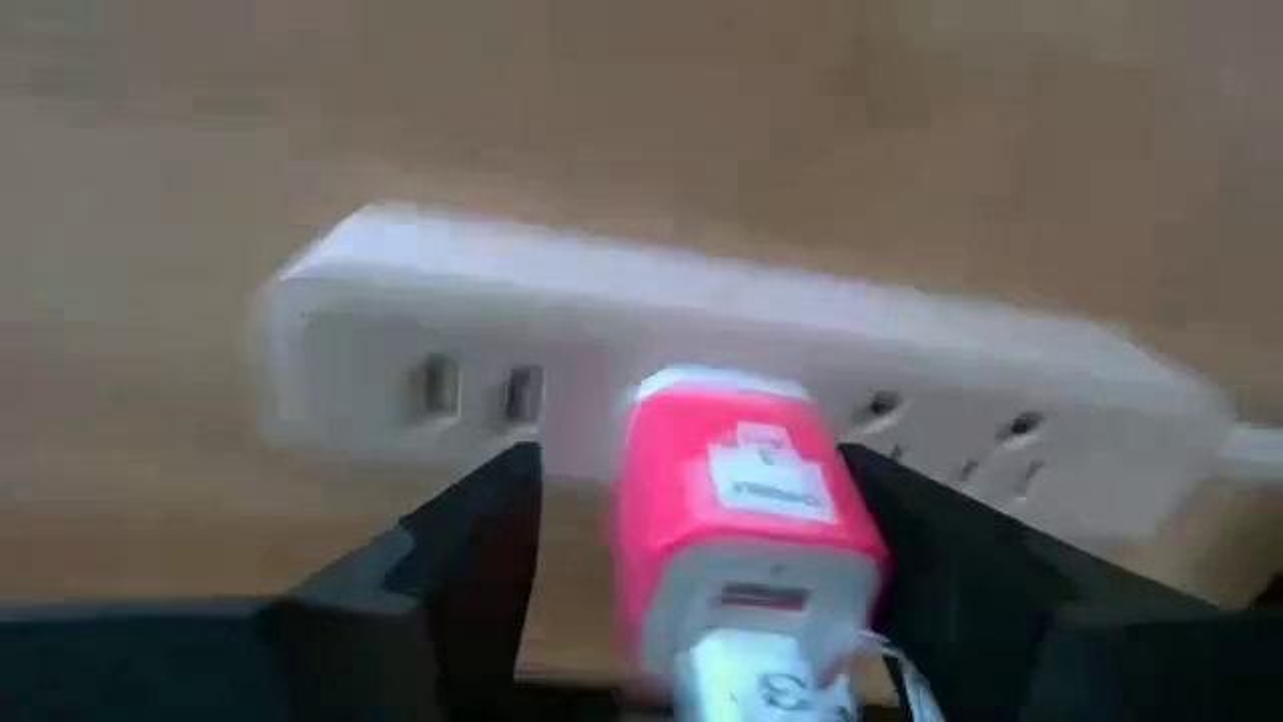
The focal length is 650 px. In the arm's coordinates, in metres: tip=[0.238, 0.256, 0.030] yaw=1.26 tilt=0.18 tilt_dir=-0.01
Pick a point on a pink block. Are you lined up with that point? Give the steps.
Pink block: at (746, 526)
Where the gripper would land: (705, 474)
Error right in the picture ≈ 0.000 m
Error up in the picture ≈ 0.020 m (as if seen from straight overhead; perspective puts the point's pixel below the landing spot)
Picture right, in the arm's axes = (cos(yaw), sin(yaw)) = (cos(1.26), sin(1.26)) = (0.306, 0.952)
Picture up, in the arm's axes = (-sin(yaw), cos(yaw)) = (-0.952, 0.306)
Move = error right × picture right + error up × picture up = 0.000 × (0.306, 0.952) + 0.020 × (-0.952, 0.306) = (-0.019, 0.006) m
New position = tip + move = (0.238, 0.256) + (-0.019, 0.006) = (0.219, 0.262) m
Length of the move = √((-0.019)² + 0.006²) = 0.01992 m
Lined up (within 0.02 m)? 0.01992 < 0.02, so yes
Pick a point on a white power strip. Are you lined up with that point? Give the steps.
White power strip: at (401, 329)
Where the gripper would land: (705, 474)
Error right in the picture ≈ -0.046 m
Error up in the picture ≈ 0.026 m
Picture right, in the arm's axes = (cos(yaw), sin(yaw)) = (cos(1.26), sin(1.26)) = (0.306, 0.952)
Picture up, in the arm's axes = (-sin(yaw), cos(yaw)) = (-0.952, 0.306)
Move = error right × picture right + error up × picture up = -0.046 × (0.306, 0.952) + 0.026 × (-0.952, 0.306) = (-0.039, -0.036) m
New position = tip + move = (0.238, 0.256) + (-0.039, -0.036) = (0.199, 0.220) m
Length of the move = √((-0.039)² + (-0.036)²) = 0.053 m
Lined up (within 0.02 m)? 0.053 ≥ 0.02, so no
